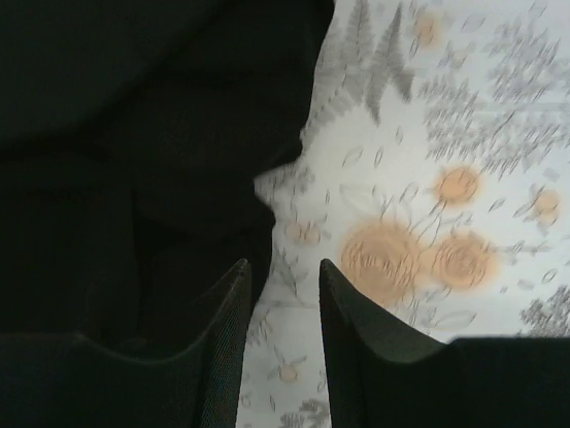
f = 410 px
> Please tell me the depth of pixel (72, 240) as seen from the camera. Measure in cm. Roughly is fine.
It's about 14 centimeters away.
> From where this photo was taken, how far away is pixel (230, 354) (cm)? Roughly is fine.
I'd say 10 centimeters.
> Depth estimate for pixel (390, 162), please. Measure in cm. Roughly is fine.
Pixel (390, 162) sits about 21 centimeters away.
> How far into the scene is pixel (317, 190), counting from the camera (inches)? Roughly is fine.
It's 8 inches away.
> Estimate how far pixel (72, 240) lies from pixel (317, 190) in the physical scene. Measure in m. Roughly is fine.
Approximately 0.12 meters.
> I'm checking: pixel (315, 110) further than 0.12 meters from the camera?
Yep
